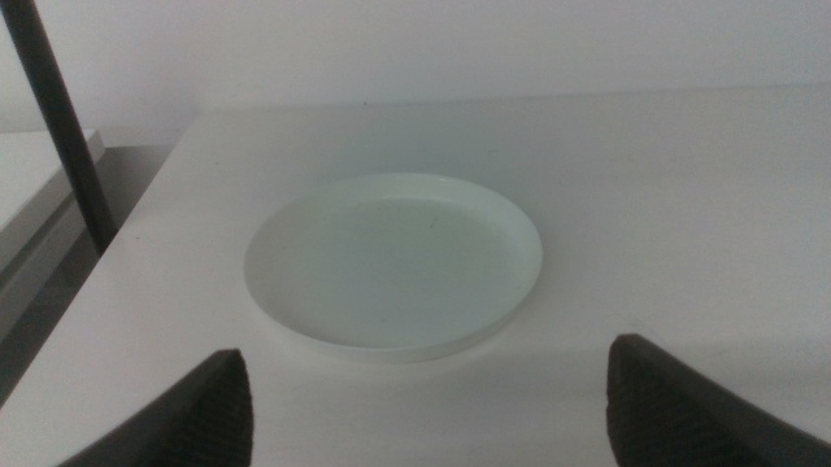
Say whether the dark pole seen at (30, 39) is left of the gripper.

yes

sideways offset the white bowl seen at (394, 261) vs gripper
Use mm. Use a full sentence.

Lining my fingers up with the white bowl seen at (394, 261) takes a sideways move of 18 millimetres left.

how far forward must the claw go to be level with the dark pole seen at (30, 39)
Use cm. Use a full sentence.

Along the gripper's pointing direction, the dark pole seen at (30, 39) lies ahead of the fingertips by 27.3 centimetres.

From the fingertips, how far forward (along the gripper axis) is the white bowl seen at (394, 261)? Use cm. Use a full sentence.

Along where the gripper points, the separation between its tips and the white bowl seen at (394, 261) is 25.9 centimetres.

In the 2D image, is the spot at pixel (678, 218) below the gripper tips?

No.

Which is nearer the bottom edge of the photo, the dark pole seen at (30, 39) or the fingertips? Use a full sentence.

The fingertips are closer to the bottom edge than the dark pole seen at (30, 39).

